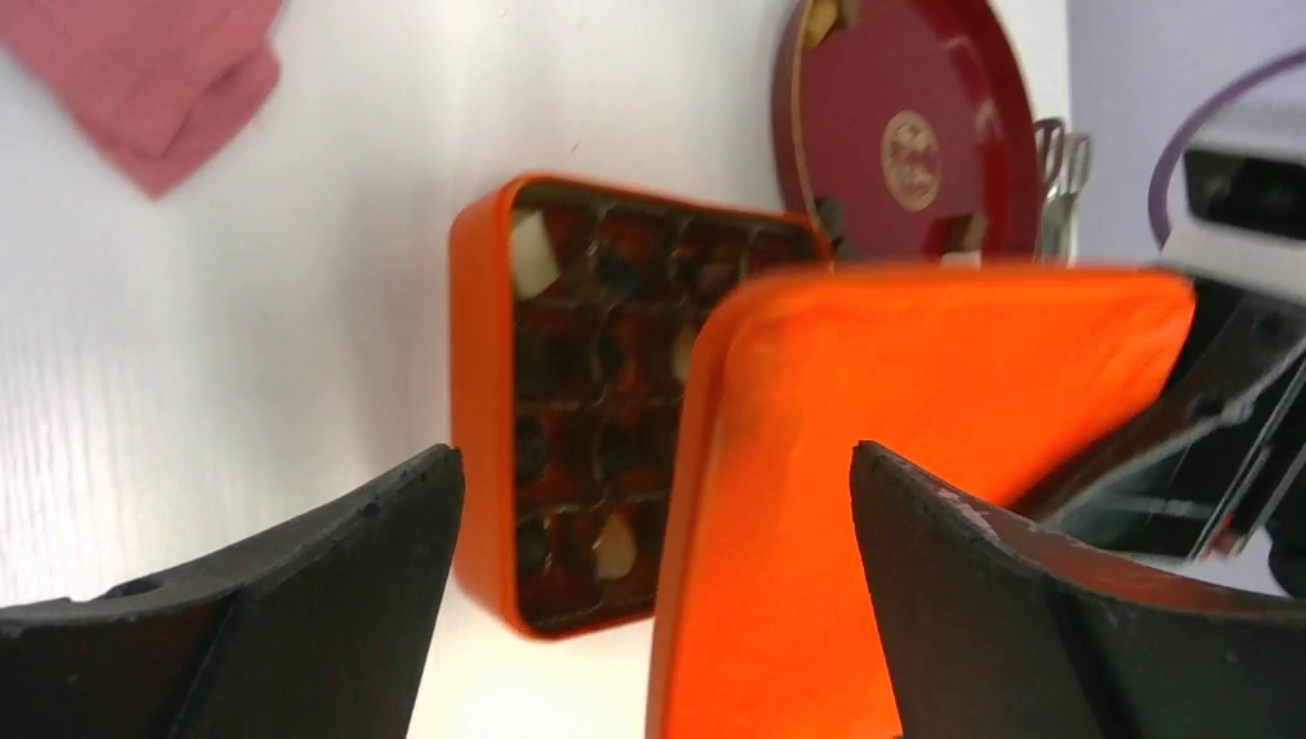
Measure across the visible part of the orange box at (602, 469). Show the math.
True size: about 18.6 cm
Edge pixels: (574, 633), (649, 194)
Size in the image = sqrt((649 - 574)^2 + (633 - 194)^2) = 445 px
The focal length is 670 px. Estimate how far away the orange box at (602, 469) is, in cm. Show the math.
Distance = focal length * true size / size in the image = 670 * 18.6 / 445 = 28.0 cm
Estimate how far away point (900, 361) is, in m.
0.173
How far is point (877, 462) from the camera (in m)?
0.130
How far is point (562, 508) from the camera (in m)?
0.278
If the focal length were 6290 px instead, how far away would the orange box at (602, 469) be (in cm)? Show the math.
Distance = focal length * true size / size in the image = 6290 * 18.6 / 445 = 262.9 cm
